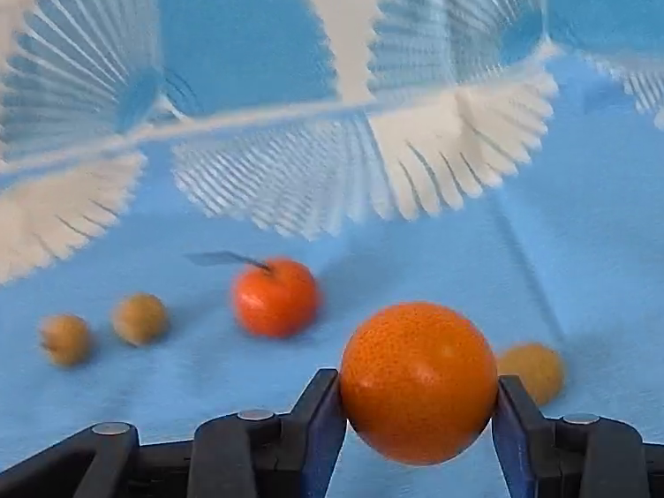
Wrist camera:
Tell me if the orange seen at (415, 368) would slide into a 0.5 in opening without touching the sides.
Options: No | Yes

No

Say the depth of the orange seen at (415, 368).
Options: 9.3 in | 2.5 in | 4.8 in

4.8 in

